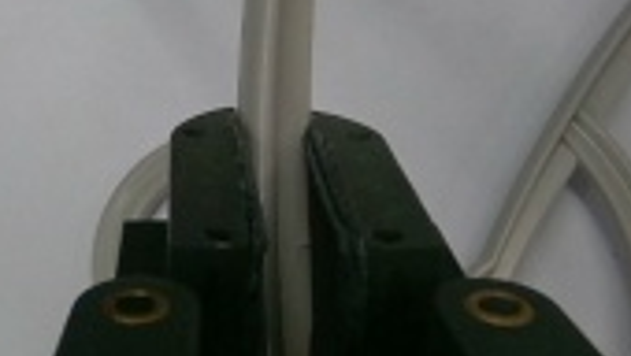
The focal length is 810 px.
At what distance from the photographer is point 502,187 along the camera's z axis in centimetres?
19.8

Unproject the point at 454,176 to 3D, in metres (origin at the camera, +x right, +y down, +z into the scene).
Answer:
(0.032, -0.001, 0.199)

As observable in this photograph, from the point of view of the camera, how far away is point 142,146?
8.18 inches

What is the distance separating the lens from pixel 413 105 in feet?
0.674

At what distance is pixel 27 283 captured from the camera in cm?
19.9

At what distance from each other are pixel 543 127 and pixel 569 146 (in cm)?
1.1

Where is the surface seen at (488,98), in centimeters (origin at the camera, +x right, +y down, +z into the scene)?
(4.1, -2.0, 20.4)

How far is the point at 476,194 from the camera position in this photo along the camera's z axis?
19.7 cm

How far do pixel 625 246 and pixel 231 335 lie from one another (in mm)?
139

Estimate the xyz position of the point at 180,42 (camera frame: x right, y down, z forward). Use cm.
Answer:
(-3.7, -3.7, 21.6)

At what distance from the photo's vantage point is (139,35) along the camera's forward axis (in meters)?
0.218

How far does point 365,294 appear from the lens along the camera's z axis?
7.2cm

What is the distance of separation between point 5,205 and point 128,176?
0.035 m

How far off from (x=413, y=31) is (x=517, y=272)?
6.5 cm

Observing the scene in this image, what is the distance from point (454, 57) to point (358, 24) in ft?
0.086

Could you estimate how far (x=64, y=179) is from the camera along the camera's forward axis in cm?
20.7

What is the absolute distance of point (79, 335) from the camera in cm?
6.3
